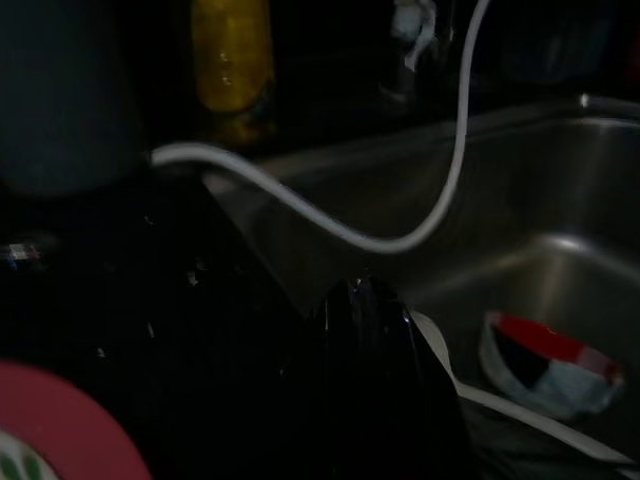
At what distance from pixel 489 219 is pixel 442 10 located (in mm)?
252

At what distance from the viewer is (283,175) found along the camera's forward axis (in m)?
0.379

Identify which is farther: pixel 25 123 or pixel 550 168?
pixel 550 168

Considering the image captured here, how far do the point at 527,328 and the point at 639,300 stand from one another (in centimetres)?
16.3

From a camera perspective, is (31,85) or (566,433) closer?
(31,85)

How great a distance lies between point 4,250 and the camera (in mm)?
239

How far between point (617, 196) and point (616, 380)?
0.884ft

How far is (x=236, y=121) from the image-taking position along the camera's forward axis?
38.9cm

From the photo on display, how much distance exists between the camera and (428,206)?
475 mm

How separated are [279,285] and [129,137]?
184 millimetres

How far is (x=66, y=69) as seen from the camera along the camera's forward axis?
26.0 centimetres

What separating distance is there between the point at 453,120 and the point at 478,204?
0.110m

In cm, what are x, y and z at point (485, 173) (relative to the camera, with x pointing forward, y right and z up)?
(49.8, 19.3, 7.8)

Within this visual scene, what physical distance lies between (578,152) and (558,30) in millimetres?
149

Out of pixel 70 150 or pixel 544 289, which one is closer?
pixel 70 150

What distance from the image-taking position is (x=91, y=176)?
289mm

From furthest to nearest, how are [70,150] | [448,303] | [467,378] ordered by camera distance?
[448,303]
[467,378]
[70,150]

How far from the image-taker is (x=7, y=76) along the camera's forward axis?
0.811ft

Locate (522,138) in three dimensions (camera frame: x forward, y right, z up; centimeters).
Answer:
(50.6, 24.1, 12.1)

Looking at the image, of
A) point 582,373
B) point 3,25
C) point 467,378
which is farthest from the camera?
point 467,378

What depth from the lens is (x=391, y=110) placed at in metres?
0.454

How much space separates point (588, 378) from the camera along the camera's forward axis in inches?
13.57

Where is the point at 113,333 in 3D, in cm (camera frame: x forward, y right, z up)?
(18.3, -9.0, -4.0)
